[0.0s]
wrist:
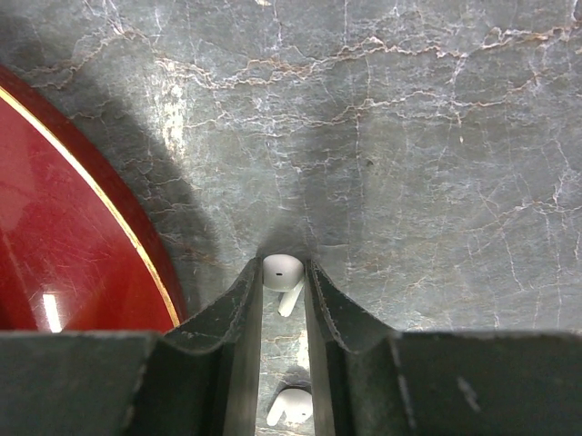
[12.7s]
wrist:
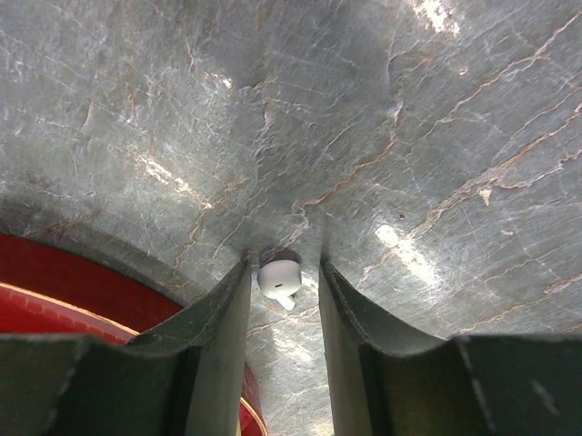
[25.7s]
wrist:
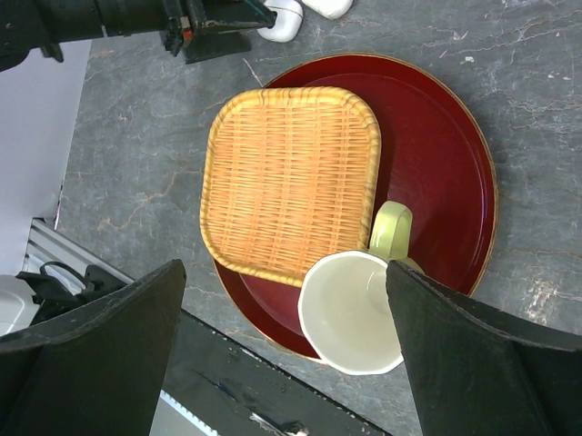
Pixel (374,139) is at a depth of 321 millimeters.
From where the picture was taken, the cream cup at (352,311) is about 265 millimeters away.
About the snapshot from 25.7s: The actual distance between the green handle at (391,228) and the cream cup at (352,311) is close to 71 millimeters.
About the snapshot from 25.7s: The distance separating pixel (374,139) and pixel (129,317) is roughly 273 millimeters.
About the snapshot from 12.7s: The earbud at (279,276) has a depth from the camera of 141 millimeters.
